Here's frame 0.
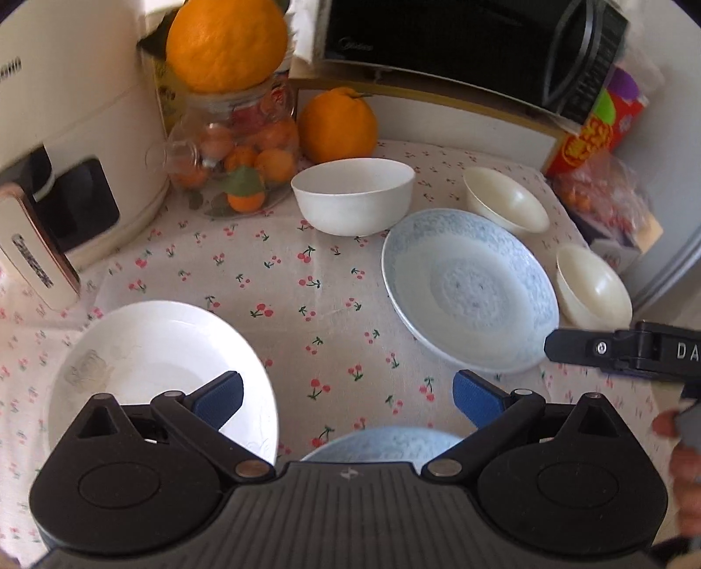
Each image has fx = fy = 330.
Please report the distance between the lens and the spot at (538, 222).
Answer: 363 mm.
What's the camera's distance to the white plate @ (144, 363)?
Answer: 207 mm.
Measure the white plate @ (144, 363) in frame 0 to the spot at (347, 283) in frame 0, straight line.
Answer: 185 mm.
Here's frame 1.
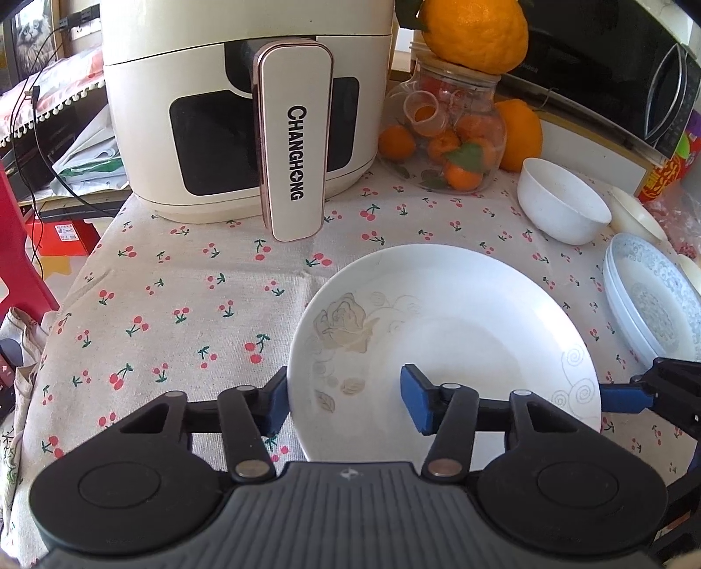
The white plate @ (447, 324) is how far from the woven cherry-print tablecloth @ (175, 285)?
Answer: 178 mm.
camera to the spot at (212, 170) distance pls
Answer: 196 mm.
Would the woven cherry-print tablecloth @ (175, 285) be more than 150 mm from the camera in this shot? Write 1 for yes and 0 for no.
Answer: 1
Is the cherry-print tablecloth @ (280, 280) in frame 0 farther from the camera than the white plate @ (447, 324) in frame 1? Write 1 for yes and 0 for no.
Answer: 1
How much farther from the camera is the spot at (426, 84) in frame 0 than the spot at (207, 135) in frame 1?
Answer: 209 mm.
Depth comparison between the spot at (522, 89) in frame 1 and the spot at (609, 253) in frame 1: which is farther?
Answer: The spot at (522, 89) in frame 1.
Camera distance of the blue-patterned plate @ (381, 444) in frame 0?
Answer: 194 mm.
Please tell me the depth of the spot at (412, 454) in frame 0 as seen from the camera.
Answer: 193 mm.
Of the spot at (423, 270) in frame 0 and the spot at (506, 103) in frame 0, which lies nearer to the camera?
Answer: The spot at (423, 270) in frame 0.
